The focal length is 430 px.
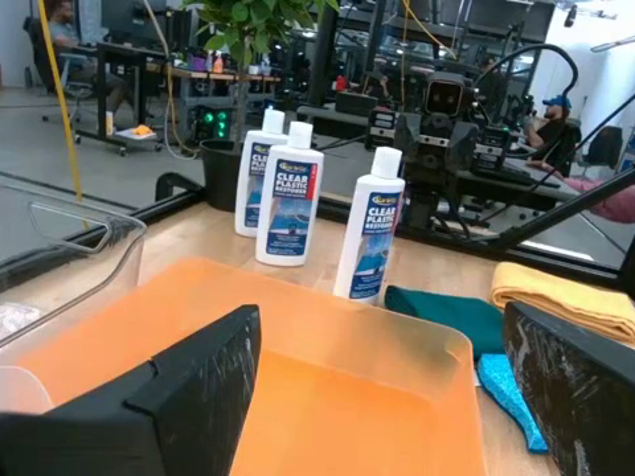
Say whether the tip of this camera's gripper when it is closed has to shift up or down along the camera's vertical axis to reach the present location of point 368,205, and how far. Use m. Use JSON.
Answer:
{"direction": "up", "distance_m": 0.053}

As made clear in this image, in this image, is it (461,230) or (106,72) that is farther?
(106,72)

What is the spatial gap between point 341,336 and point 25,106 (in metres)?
6.092

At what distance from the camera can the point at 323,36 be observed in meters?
1.149

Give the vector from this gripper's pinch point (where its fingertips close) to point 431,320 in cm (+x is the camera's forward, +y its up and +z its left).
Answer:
(32.4, -6.4, -10.2)

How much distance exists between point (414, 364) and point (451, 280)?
27.4 centimetres

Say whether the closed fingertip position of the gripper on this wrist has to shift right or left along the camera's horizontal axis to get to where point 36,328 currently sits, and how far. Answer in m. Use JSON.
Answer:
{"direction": "left", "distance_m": 0.170}

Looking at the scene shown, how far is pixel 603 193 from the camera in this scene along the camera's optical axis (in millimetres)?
635

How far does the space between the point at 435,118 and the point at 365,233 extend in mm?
216

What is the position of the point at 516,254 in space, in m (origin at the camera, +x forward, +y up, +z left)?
(0.698, -0.028, -0.333)

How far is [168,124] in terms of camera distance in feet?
14.943

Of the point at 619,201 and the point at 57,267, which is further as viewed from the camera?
the point at 619,201

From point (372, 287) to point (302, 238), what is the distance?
120 millimetres

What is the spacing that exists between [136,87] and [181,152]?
717mm

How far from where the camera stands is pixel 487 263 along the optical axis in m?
0.690

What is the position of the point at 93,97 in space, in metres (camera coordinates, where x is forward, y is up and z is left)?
(4.328, 1.387, 2.201)

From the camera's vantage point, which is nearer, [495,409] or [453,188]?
[495,409]

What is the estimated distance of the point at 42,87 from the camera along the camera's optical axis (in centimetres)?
535.0

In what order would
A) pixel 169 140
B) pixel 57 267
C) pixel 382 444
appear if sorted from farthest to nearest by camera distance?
1. pixel 169 140
2. pixel 57 267
3. pixel 382 444

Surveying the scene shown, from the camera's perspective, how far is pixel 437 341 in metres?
0.343

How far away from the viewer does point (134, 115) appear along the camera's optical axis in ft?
14.397

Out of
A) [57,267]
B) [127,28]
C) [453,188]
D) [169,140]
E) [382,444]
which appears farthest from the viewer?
[169,140]

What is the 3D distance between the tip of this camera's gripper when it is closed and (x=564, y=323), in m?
0.042

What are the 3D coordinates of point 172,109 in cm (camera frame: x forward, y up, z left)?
(439.5, 129.7, 145.0)

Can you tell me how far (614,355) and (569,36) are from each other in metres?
5.187

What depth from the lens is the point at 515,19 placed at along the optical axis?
3.917m

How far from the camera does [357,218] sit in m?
0.435
